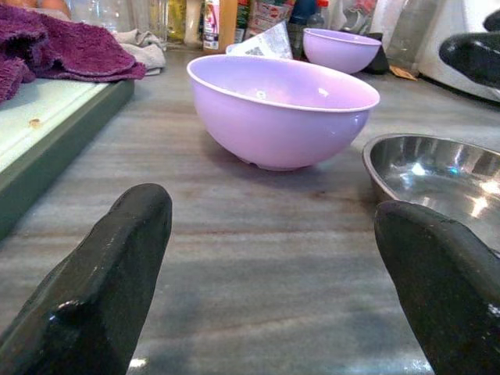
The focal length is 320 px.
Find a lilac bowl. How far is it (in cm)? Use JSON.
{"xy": [283, 115], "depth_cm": 17.6}
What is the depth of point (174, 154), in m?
0.246
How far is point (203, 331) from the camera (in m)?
0.130
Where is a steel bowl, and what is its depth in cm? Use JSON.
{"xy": [448, 176], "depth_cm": 24.1}
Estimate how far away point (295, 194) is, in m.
0.220
